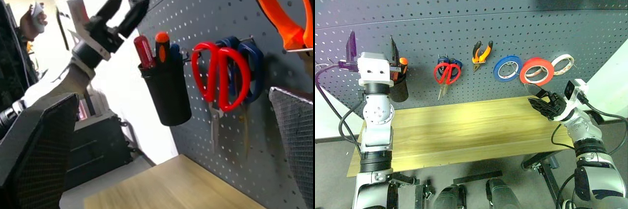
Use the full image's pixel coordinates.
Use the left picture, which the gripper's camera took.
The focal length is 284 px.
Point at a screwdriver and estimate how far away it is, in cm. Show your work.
Pixel: (144, 51)
Opposite edges: (139, 35), (149, 67)
Span in pixels = sqrt((149 - 139)^2 + (67 - 35)^2) = 34 px
Real span ≈ 5.4 cm
Depth = focal length * real span / span in pixels = 284 * 5.4 / 34 = 45.1 cm
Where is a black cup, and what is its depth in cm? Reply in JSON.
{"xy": [168, 94], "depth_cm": 47.5}
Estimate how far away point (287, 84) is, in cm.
33.0
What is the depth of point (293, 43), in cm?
24.1
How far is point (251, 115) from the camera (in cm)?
39.2
